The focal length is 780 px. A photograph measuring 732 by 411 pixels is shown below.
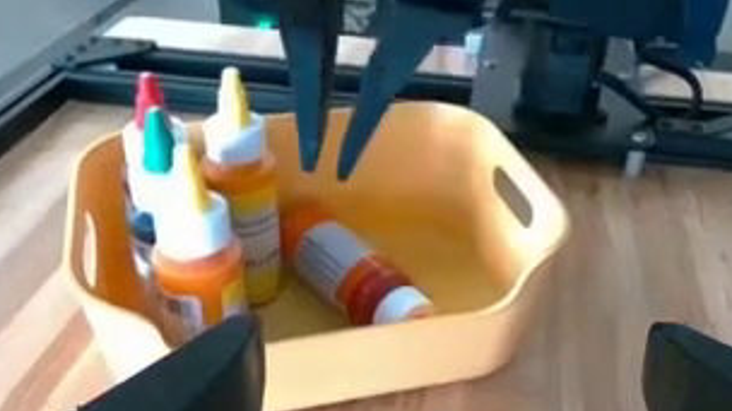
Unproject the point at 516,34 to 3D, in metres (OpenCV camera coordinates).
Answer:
(0.118, -0.133, 0.609)

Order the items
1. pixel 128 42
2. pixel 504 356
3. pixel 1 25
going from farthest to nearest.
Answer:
pixel 1 25, pixel 128 42, pixel 504 356

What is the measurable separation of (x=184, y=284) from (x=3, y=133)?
0.965 feet

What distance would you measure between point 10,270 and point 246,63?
10.34 inches

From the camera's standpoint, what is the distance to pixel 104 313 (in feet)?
0.925

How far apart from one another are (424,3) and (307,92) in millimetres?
51

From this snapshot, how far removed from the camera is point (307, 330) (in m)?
0.375

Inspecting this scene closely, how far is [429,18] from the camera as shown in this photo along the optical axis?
245 millimetres

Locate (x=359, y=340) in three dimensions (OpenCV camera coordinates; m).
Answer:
(-0.002, 0.055, 0.316)

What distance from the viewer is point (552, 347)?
0.376 m

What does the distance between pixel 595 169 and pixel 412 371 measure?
25.0 cm

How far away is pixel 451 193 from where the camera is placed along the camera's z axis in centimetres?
43.6

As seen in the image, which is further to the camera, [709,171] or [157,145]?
[709,171]

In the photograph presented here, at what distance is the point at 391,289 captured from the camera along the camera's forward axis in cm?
36.2

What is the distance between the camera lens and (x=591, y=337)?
1.250 ft

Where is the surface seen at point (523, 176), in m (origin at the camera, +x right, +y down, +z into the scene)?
(0.073, -0.013, 0.359)

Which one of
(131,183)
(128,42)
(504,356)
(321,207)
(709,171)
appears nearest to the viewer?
(131,183)

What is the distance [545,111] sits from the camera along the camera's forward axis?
1.774 feet

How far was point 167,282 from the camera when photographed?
0.304 meters

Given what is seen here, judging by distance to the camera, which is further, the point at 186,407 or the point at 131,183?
the point at 131,183

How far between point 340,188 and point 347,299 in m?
0.083

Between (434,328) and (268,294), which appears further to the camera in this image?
(268,294)

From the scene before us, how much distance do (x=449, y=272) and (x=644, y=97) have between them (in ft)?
0.840
